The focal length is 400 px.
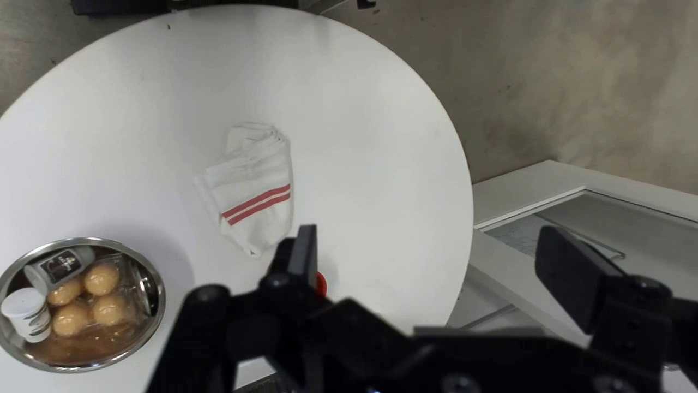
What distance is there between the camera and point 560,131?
77.22 inches

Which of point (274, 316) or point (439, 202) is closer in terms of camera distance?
point (274, 316)

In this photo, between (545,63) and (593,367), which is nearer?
(593,367)

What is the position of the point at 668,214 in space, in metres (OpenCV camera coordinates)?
(1.190, 0.063, 1.493)

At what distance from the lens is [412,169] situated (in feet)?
2.547

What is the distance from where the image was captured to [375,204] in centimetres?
77.6

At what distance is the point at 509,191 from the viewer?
180.1cm

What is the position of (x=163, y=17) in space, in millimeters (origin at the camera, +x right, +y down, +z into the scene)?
(-269, -260, 579)

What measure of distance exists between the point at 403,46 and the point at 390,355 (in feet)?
5.089

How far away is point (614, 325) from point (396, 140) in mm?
672

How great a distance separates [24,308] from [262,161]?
37.4 centimetres

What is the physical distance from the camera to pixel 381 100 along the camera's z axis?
0.718 meters

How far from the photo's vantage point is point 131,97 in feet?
1.930

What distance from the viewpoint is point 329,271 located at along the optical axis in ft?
2.544

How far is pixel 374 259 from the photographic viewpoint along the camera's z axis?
2.652ft

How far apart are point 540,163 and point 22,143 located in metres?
1.999

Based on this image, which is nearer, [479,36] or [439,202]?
[439,202]
